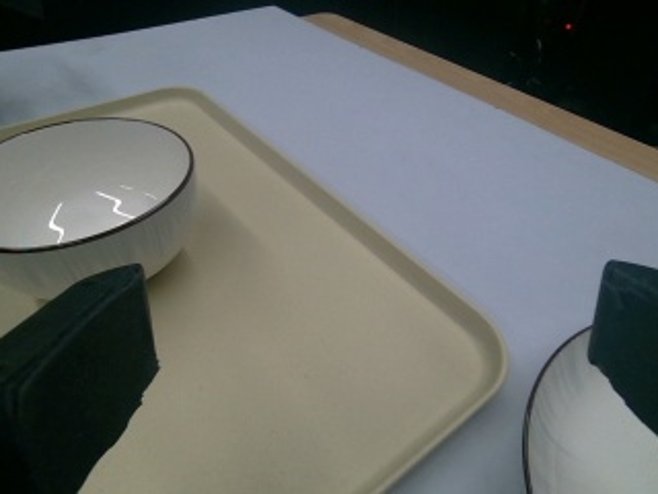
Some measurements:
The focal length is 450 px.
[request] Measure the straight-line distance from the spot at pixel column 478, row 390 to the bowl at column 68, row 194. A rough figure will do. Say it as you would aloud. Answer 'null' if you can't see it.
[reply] two hundred forty-two millimetres
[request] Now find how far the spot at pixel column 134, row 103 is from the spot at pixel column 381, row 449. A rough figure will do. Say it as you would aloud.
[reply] three hundred sixty-four millimetres
